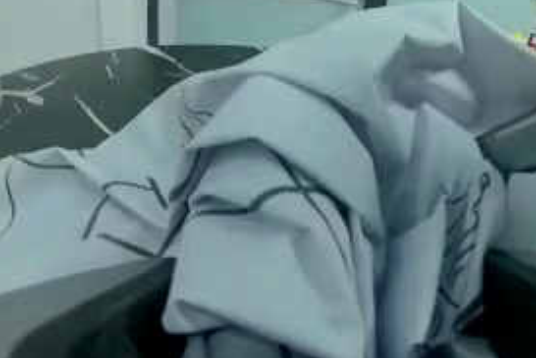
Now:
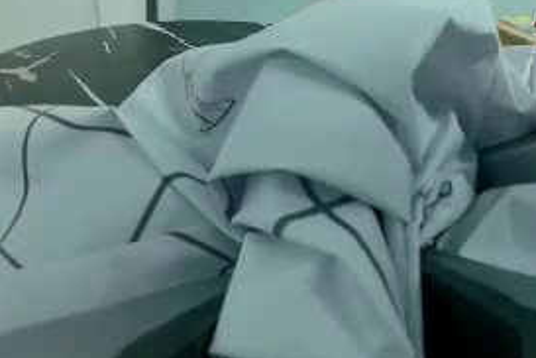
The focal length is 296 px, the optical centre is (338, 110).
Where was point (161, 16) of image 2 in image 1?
[162, 40]
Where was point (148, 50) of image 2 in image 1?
[149, 75]
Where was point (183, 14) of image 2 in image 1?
[183, 38]
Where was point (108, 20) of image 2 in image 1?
[111, 43]
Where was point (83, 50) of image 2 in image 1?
[87, 73]
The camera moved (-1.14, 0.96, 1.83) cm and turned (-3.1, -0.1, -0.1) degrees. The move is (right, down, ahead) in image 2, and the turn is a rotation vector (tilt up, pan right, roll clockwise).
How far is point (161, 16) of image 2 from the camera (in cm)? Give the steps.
Same point in image 1: (162, 40)
Lens distortion: too large to triangulate
Depth ≈ 98.0 cm
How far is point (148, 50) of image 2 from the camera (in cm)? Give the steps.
Same point in image 1: (149, 75)
Lens distortion: too large to triangulate
Depth ≈ 33.3 cm
